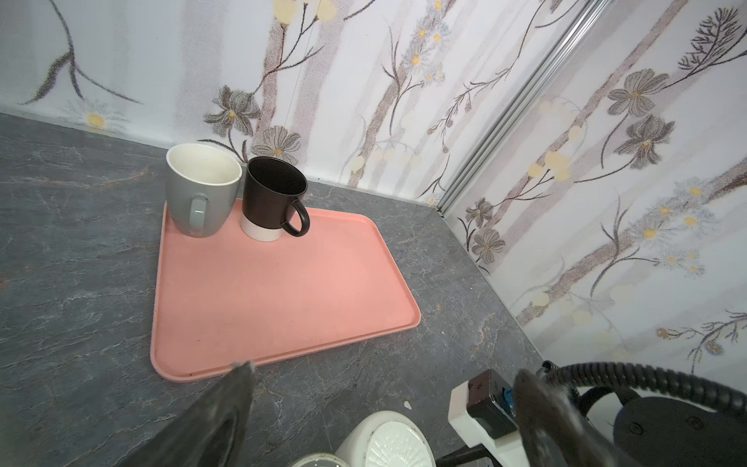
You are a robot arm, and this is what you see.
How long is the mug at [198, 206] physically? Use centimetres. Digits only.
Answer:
11.6
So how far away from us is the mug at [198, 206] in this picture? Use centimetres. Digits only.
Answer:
29.8
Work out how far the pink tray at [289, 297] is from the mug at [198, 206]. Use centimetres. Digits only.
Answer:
16.1
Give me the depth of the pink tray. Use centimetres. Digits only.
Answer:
38.0
